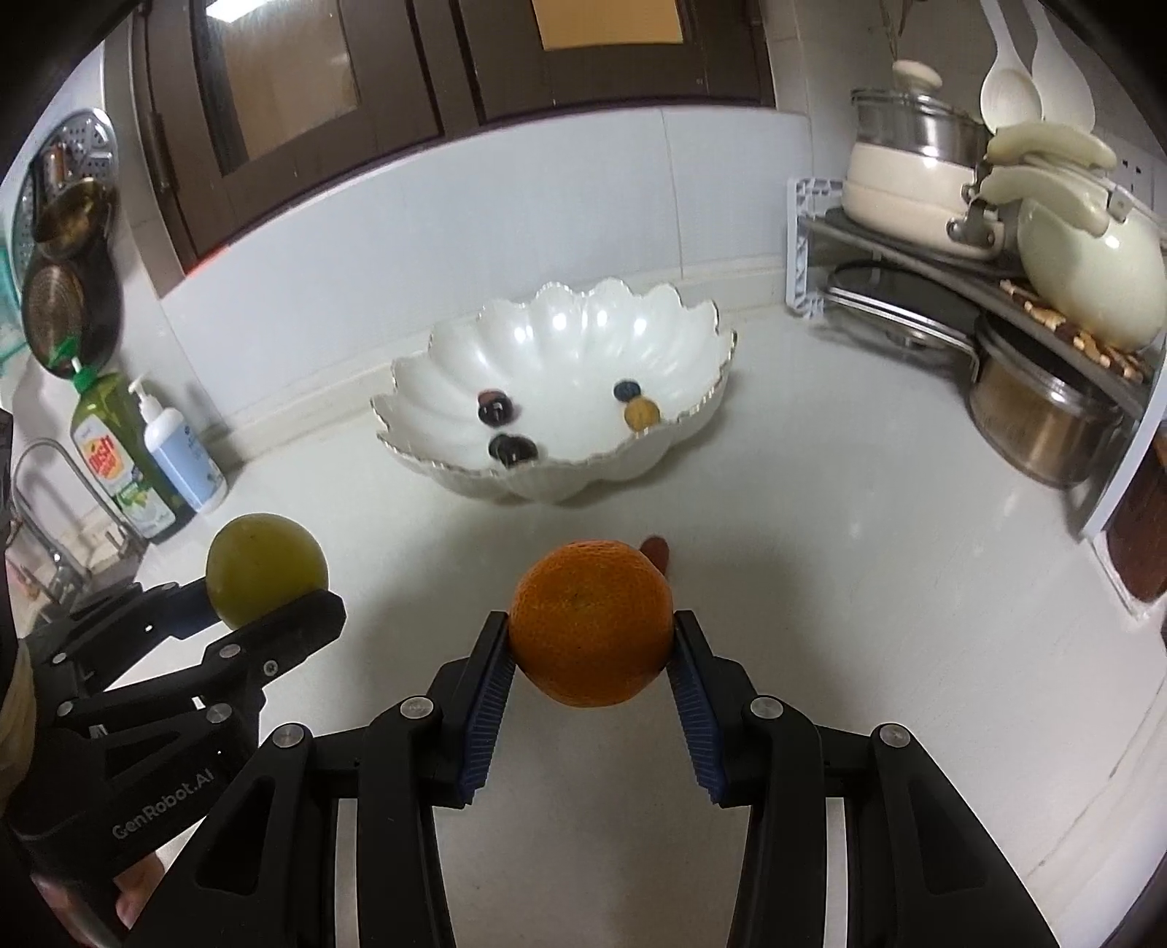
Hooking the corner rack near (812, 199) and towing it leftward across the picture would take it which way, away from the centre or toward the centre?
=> toward the centre
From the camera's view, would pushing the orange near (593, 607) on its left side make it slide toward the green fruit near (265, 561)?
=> no
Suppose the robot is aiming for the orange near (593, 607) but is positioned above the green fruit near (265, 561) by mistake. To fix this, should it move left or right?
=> right
